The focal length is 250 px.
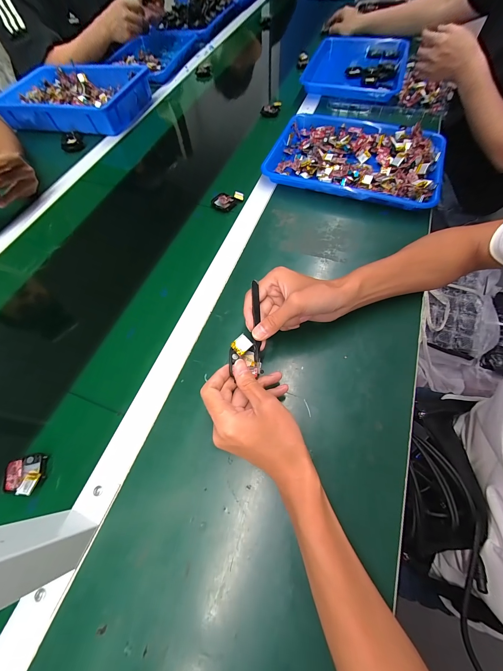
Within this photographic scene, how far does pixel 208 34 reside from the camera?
88.3 centimetres

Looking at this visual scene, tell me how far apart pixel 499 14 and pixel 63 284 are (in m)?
1.659

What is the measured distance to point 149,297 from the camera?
0.398 metres

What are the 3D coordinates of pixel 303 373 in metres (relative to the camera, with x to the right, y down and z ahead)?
(0.070, 0.051, 0.341)

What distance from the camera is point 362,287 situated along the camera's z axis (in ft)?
1.047

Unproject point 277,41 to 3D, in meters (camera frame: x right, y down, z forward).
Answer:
(0.130, -1.480, 1.274)

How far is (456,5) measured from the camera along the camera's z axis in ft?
2.270

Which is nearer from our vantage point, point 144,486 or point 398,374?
point 144,486

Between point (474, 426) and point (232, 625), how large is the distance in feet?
1.307

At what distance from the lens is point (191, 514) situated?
27.5cm

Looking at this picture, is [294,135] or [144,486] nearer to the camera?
[144,486]

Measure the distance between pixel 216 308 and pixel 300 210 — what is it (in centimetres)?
27.1

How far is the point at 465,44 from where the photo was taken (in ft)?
1.679

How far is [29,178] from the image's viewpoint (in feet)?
1.699

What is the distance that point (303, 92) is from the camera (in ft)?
2.128

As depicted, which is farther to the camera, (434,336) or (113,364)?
(434,336)

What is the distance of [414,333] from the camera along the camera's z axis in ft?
1.179

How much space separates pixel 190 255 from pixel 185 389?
0.236m

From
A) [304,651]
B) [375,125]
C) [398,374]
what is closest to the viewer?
[304,651]

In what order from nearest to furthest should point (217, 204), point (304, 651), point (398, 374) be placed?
point (304, 651) < point (398, 374) < point (217, 204)

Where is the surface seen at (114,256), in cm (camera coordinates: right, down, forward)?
(-69.2, -39.9, 128.3)

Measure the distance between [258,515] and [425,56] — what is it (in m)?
0.939

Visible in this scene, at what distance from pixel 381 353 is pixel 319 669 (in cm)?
32.0
